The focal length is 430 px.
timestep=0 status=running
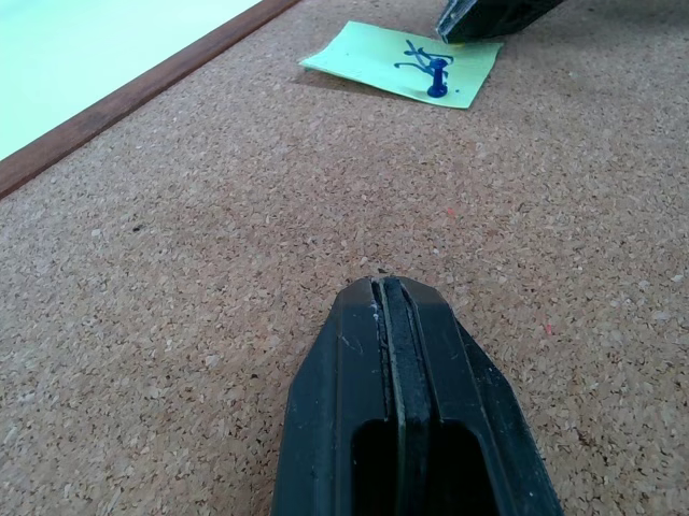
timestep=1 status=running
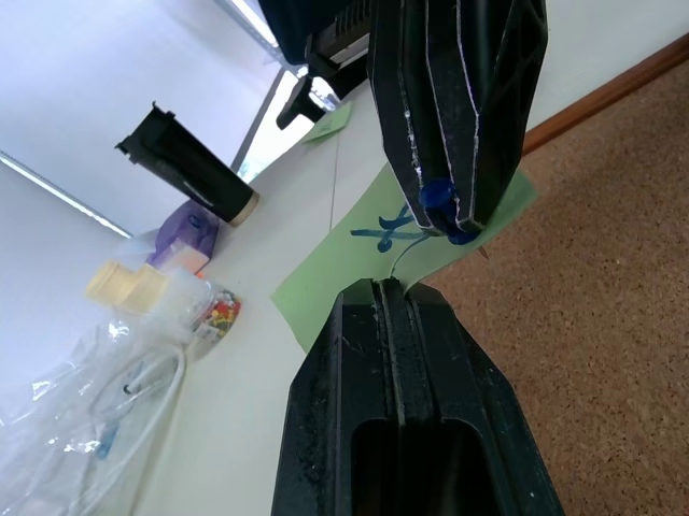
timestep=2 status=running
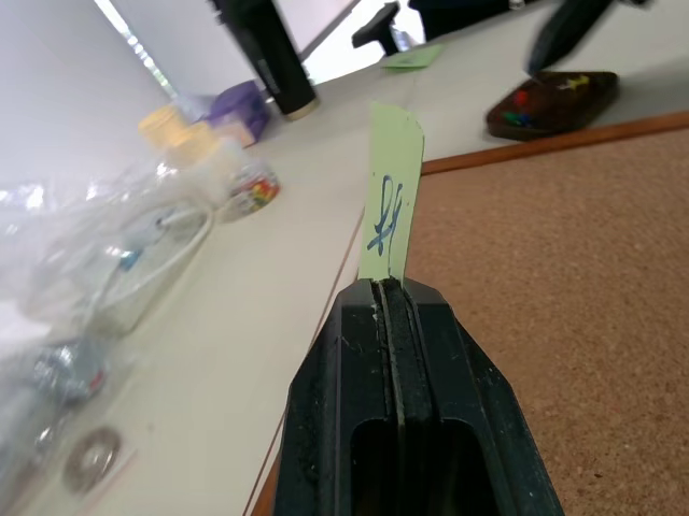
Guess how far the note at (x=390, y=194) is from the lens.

about 0.11 metres

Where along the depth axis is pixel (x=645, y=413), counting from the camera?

about 0.17 metres

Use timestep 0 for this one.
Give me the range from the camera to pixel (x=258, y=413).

about 0.10 metres

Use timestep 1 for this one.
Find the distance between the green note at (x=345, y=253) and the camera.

about 0.12 metres

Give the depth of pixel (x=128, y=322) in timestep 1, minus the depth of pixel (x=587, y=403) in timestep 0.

0.37 metres

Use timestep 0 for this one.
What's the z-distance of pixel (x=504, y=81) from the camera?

about 0.17 metres

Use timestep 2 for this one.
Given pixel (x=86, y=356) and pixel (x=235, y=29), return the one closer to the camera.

pixel (x=86, y=356)

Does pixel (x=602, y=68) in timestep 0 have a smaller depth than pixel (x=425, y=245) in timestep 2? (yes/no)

yes

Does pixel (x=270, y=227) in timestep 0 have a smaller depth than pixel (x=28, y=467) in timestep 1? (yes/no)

yes

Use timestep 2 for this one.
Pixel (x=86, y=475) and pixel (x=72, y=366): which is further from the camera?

pixel (x=72, y=366)

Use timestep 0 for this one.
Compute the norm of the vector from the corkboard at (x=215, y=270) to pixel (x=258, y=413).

about 0.05 metres

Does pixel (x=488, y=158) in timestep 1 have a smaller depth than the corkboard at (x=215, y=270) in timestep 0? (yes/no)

yes

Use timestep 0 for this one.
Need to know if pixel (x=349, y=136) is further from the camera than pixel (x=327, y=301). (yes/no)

yes

